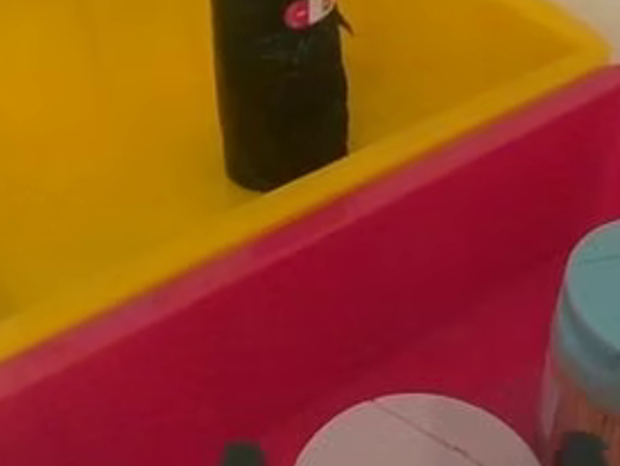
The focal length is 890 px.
- State how much farther from the camera the surface at (202, 154) is than the surface at (397, 157). Answer in millimetres. Roughly is fine.
= 105
- State how much farther from the camera the surface at (5, 256) is than the surface at (487, 268). Answer in millimetres. Roughly is fine.
= 46
- What's the camera depth reading for the surface at (50, 141) (millimetres)? Roughly is fine.
= 374
- distance from camera to the surface at (116, 139) (millimetres)? Roughly is fine.
= 377
- Estimate depth: the surface at (7, 173). Answer in millimetres. Roughly is fine.
= 370
- How far does the surface at (7, 173) sit from the surface at (5, 256) (millimetres)? Roughly is fine.
= 49
